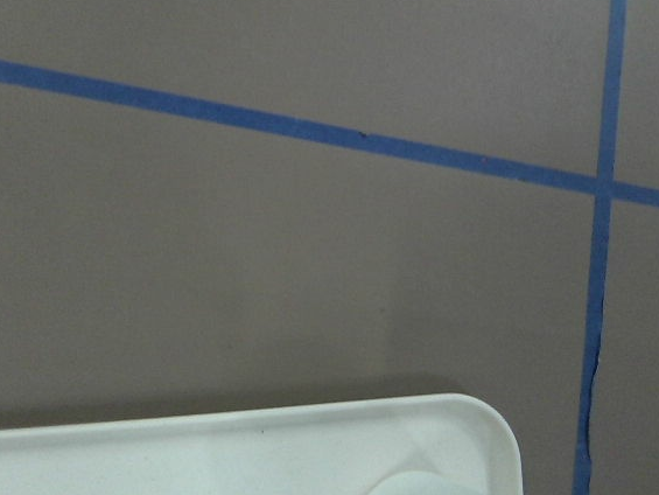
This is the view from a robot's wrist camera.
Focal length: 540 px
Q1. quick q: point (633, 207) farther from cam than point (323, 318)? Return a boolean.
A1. True

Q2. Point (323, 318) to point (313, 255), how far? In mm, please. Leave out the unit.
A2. 30

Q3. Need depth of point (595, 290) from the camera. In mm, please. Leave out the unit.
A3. 282

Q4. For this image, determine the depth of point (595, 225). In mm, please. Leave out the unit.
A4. 285

